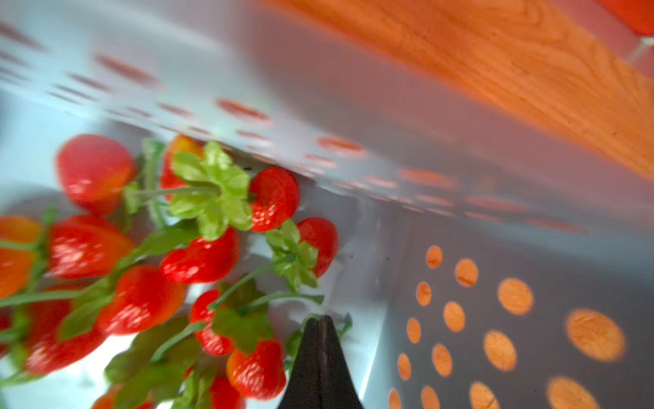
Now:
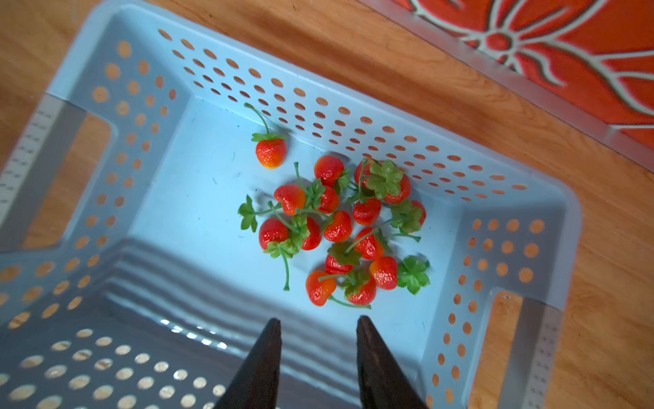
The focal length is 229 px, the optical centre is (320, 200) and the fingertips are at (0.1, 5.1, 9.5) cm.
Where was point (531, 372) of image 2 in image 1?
out of view
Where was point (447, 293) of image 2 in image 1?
[378, 386]
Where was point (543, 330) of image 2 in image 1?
out of view
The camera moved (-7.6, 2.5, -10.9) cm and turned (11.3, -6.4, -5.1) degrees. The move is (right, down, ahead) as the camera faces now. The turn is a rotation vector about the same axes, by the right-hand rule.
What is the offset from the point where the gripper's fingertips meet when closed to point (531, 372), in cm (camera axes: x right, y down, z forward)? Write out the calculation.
Match in image 1: out of view, so can't triangulate
Depth ≈ 11.9 cm
Right of the camera ≈ 11.0 cm
Down from the camera ≈ 8.3 cm
Offset = (right, down, depth) - fingertips = (11.0, 8.3, 11.9) - (0.1, 5.1, 9.5) = (10.9, 3.2, 2.4) cm
Between the fingers? no
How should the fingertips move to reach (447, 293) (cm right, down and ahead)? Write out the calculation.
Match in image 1: (378, 386)
Lens distortion: small
Without the rotation = (378, 386) rotated by (-11.3, 6.4, 5.1) degrees = (399, 494)
Disparity in y = 494 - 293 = 201 px
Pixels from centre = 494 - 200 = 294 px
Depth = (focal length · move down - pixels from centre · move ahead) / disparity = (229 · 2.5 - 294 · (-10.9)) / 201 = (572.5 - (-3204.6)) / 201 = 3777.1 / 201 = 18.8 cm
Right of the camera ≈ 10.4 cm
Down from the camera ≈ 7.1 cm
Offset = (right, down, depth) - fingertips = (10.4, 7.1, 18.8) - (0.1, 5.1, 9.5) = (10.3, 2.0, 9.3) cm
Between the fingers? no
